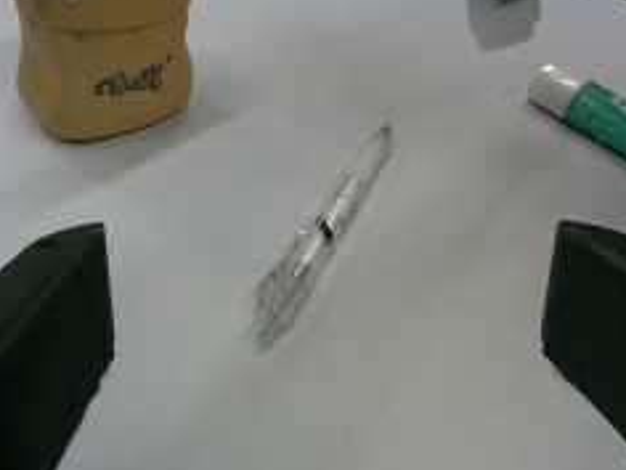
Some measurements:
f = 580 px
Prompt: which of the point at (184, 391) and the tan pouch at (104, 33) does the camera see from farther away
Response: That's the tan pouch at (104, 33).

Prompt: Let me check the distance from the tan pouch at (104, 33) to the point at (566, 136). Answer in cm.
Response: Close to 25.8 centimeters.

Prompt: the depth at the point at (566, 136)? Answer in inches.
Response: 13.3 inches from the camera.

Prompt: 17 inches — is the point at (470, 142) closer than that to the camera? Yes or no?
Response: yes

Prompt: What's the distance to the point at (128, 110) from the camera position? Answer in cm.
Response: Somewhere near 26.4 centimeters.

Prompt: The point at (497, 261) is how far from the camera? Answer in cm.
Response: Depth: 26.4 centimeters.

